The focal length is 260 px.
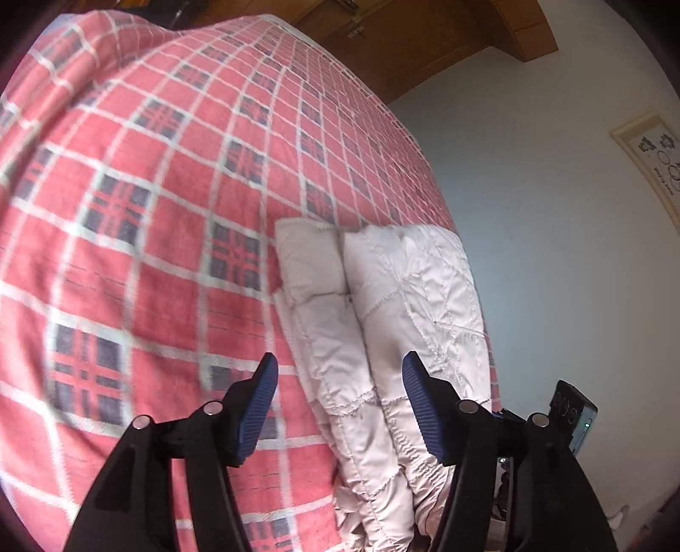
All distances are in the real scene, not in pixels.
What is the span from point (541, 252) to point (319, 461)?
1.360 meters

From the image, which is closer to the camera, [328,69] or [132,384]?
[132,384]

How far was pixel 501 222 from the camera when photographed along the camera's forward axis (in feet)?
3.927

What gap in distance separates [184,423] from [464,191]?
171.5 centimetres

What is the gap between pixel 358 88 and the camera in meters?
0.722

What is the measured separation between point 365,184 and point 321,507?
0.406 meters

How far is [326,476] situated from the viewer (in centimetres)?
15.4

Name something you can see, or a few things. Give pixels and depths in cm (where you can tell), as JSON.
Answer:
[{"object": "folded pale quilted jacket", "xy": [383, 297]}, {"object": "red plaid bedspread", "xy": [149, 191], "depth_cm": 12.9}]

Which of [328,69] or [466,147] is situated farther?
[466,147]

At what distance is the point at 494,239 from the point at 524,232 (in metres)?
0.178

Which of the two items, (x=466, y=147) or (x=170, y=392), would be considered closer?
(x=170, y=392)

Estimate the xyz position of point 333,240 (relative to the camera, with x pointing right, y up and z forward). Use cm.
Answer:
(-0.6, 4.1, 21.5)

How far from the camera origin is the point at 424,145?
69.81 inches

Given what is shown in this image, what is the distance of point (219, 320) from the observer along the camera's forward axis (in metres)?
0.144

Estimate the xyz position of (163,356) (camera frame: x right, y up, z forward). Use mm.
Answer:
(-92, -36, 110)

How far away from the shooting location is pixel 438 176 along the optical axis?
1593 mm

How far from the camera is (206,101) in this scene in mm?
191

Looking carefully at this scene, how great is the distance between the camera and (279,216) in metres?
0.217
